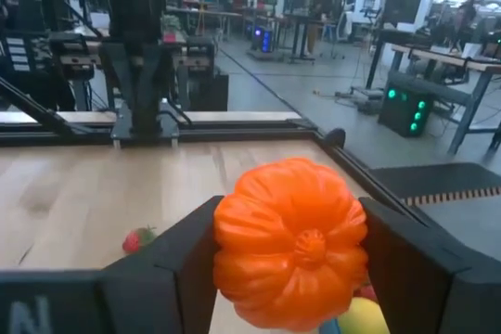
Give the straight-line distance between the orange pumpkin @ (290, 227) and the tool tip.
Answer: About 2.5 cm.
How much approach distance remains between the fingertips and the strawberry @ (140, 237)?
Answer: About 18.8 cm.
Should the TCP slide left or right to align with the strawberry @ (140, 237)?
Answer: Left.
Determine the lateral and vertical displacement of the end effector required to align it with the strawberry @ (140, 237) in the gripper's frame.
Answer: 14.0 cm left and 13.7 cm down.
